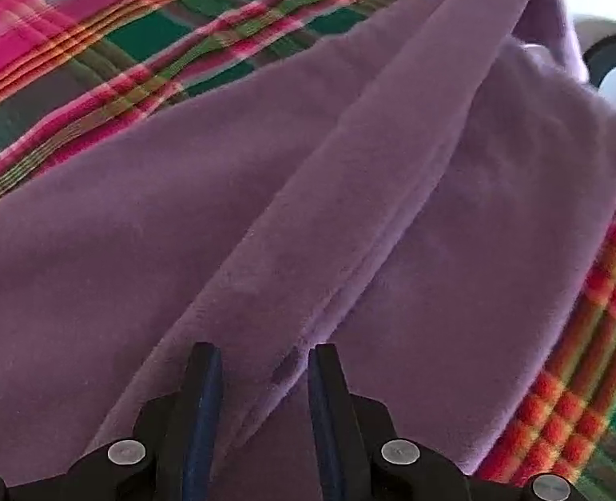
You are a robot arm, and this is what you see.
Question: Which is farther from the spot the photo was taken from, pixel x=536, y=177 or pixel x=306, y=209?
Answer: It's pixel x=536, y=177.

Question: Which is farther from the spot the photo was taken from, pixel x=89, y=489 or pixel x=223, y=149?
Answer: It's pixel x=223, y=149.

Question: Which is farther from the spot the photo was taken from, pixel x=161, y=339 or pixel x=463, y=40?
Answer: It's pixel x=463, y=40.

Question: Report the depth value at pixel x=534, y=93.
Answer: Pixel x=534, y=93 sits about 8.3in away.

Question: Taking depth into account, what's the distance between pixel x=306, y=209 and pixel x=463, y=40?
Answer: The distance is about 3.6in.

